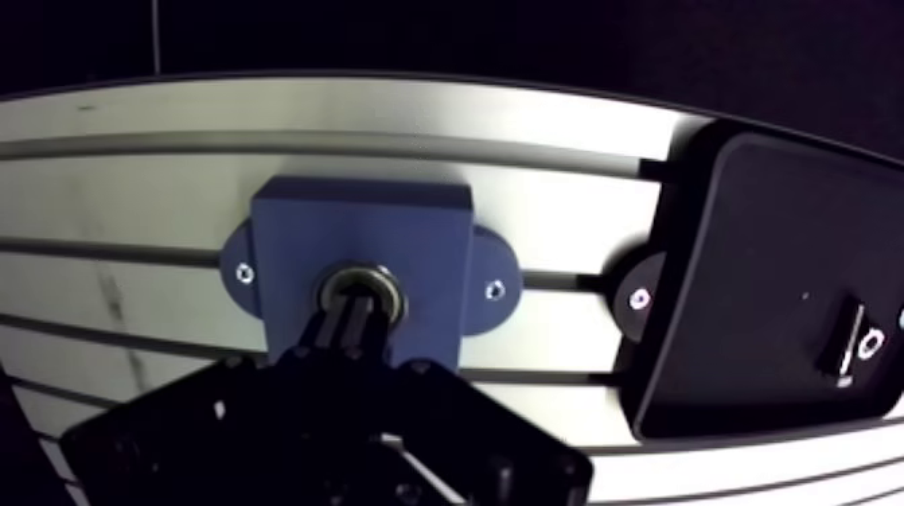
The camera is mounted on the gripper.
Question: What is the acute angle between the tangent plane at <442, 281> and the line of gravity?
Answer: 89 degrees.

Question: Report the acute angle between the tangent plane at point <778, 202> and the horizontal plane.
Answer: 1 degree.

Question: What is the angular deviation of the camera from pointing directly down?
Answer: 26 degrees.

